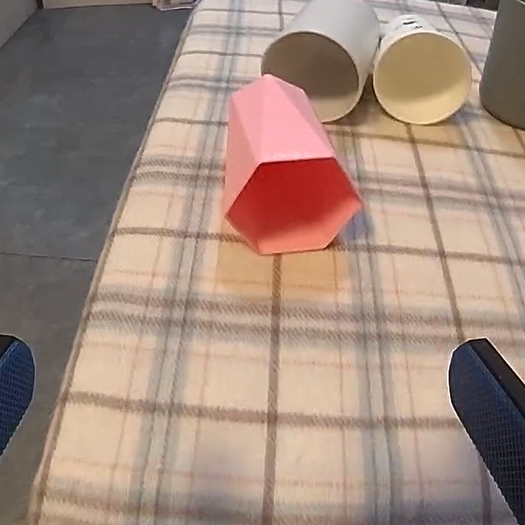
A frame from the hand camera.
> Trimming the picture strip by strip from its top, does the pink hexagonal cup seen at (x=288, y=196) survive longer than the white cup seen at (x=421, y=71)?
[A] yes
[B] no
A
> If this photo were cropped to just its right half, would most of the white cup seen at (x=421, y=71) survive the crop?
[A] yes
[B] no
A
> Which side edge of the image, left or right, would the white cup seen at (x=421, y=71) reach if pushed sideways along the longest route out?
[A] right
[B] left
B
